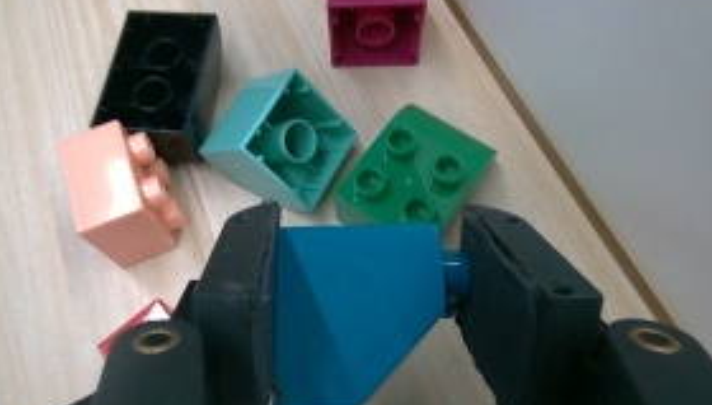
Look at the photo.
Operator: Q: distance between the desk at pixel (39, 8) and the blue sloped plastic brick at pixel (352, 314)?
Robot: Approximately 20.2cm.
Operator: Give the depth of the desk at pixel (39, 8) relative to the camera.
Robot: Approximately 21.8cm.
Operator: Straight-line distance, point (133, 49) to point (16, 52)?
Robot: Approximately 6.4cm.
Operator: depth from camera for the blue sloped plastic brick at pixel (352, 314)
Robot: Approximately 9.7cm.
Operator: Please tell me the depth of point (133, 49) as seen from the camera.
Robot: Approximately 18.3cm.
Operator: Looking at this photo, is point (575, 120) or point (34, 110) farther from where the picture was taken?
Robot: Point (34, 110).
